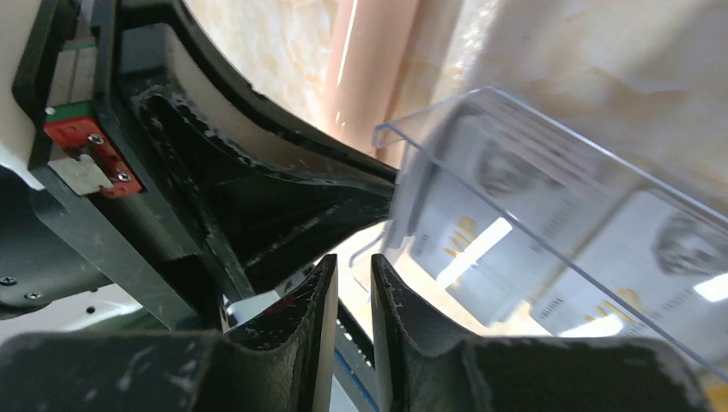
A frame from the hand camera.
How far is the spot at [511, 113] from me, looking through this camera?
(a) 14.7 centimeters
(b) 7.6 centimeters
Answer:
a
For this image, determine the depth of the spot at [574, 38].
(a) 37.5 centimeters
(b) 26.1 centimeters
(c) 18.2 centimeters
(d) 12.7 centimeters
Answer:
d
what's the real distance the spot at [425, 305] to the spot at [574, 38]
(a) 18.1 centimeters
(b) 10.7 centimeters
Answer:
b
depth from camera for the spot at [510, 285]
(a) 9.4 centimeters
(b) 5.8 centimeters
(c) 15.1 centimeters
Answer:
c
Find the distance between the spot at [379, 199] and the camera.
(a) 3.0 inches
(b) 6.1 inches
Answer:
b
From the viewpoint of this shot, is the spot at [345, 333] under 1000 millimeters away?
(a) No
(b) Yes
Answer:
b
